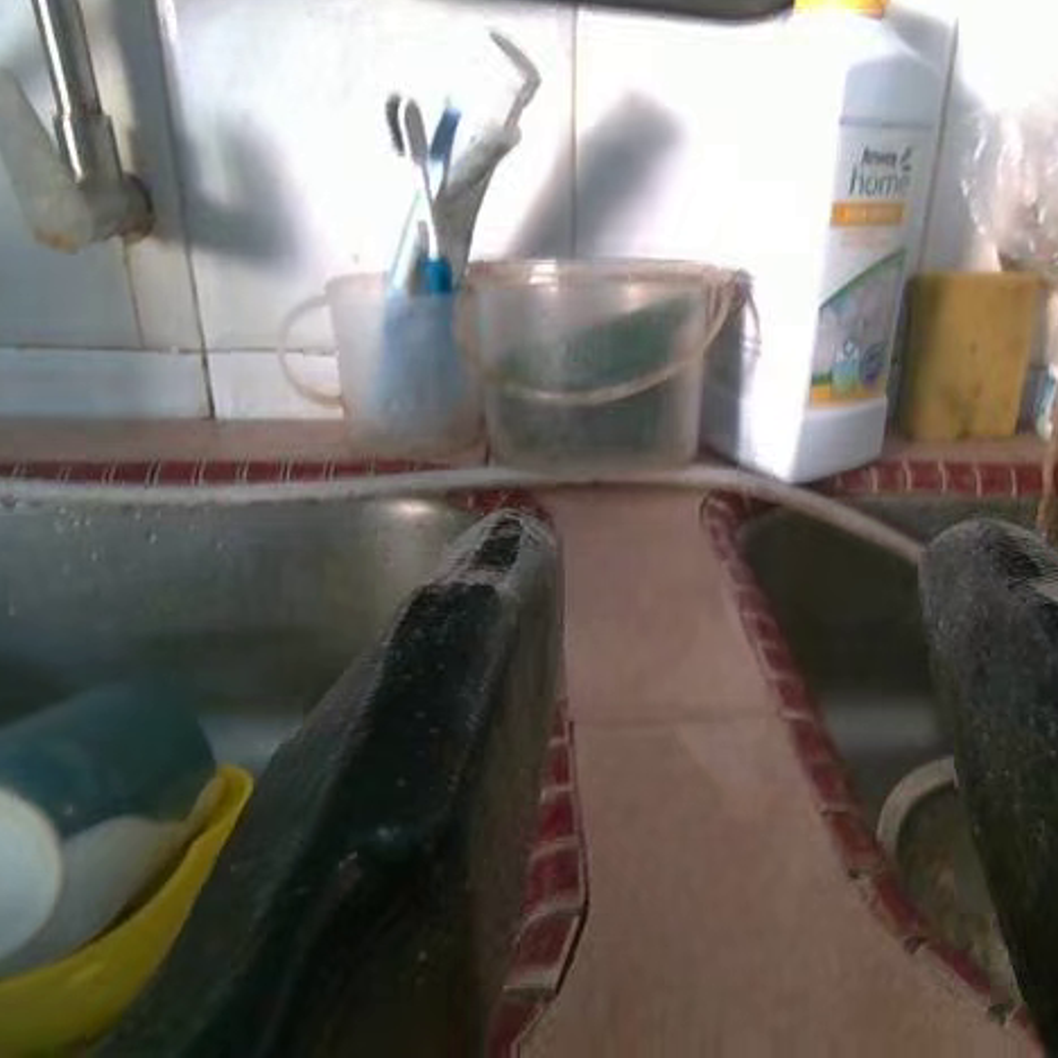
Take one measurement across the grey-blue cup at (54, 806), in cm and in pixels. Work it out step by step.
Real span: about 7.7 cm
Opposite edges: (21, 720), (103, 931)
Span in the image = sqrt((103 - 21)^2 + (931 - 720)^2) = 226 px
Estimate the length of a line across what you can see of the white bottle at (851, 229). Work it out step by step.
Real span: about 8.3 cm
Opposite edges: (737, 214), (919, 238)
Span in the image = sqrt((919 - 737)^2 + (238 - 214)^2) = 184 px
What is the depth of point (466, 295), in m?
0.393
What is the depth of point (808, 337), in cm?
39.8
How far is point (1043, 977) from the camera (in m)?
0.071
